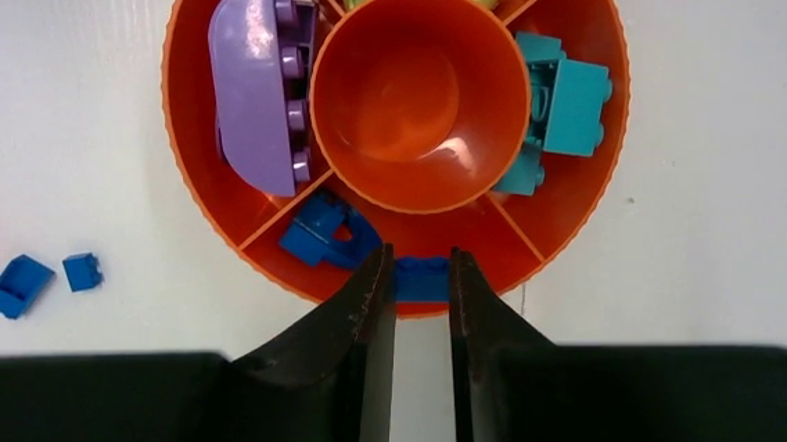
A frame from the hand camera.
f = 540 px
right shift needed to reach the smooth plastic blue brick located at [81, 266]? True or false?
False.
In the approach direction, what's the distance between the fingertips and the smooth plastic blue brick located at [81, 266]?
About 0.054 m.
